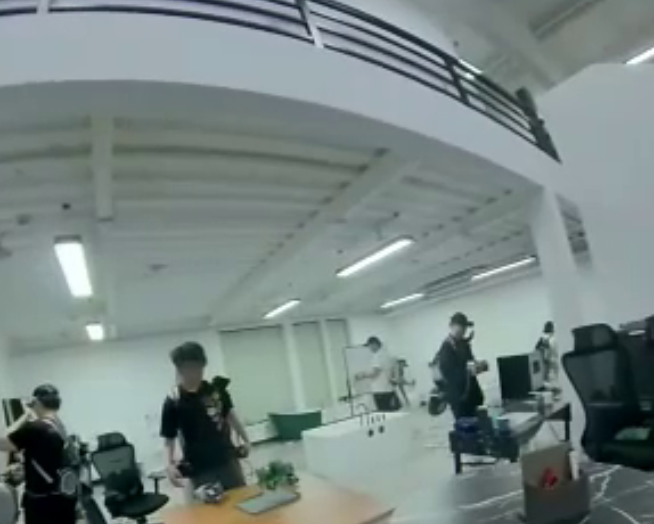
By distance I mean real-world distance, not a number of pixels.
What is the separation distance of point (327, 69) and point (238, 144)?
2.359ft

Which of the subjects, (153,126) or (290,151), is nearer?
(153,126)

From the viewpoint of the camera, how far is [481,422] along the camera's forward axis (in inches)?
83.68

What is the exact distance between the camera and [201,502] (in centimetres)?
164.5

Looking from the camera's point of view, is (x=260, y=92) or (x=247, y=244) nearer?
(x=260, y=92)

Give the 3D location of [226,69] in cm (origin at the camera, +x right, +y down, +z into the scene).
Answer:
(-42.3, -92.9, 158.2)

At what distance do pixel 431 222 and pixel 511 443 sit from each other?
9.954ft

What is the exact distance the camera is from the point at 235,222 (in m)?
3.302

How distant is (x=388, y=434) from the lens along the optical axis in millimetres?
4629

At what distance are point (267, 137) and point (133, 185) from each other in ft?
3.255

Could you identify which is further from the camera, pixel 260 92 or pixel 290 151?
pixel 290 151

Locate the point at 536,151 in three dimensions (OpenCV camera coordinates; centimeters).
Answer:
(206.9, -116.6, 341.9)

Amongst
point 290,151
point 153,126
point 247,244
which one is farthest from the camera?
point 247,244

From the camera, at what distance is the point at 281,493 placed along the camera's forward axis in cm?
169.0

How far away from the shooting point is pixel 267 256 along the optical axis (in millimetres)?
4391

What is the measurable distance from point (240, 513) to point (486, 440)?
1663mm

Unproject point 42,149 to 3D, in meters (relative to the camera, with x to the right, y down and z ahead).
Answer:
(-1.539, -0.764, 1.601)

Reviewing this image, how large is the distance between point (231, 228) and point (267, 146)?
49.65 inches

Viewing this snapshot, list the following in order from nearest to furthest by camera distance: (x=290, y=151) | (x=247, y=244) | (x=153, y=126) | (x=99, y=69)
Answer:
(x=99, y=69) < (x=153, y=126) < (x=290, y=151) < (x=247, y=244)

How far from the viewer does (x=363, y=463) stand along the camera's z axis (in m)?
4.226

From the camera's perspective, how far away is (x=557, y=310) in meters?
3.024

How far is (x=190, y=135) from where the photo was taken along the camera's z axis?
2.029m

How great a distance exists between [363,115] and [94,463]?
143.62 inches
